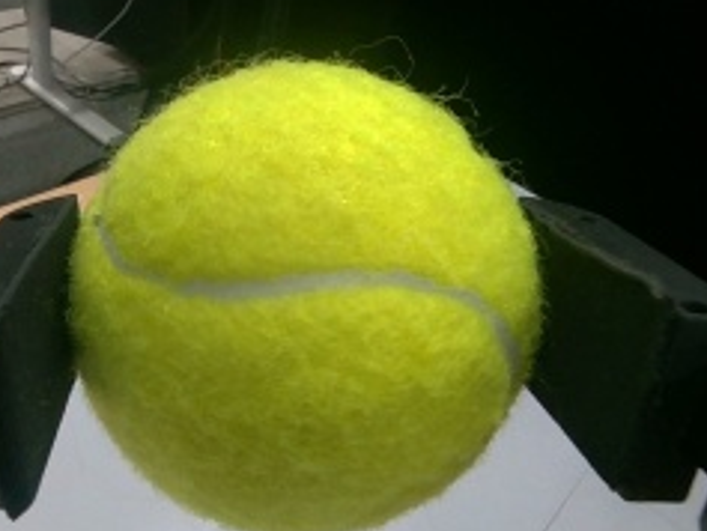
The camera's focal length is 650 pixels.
how far away is the surface at (168,31) from the camera in this shot
=> About 186.7 centimetres
Can you tell if the ball near (299,290) is more than 5 centimetres away from the camera?
=> Yes
Could you estimate how far the surface at (79,150) is from the camera?
=> About 173.9 centimetres
How far is the surface at (630,523) from me, looking through this camera?
=> About 35.0 centimetres
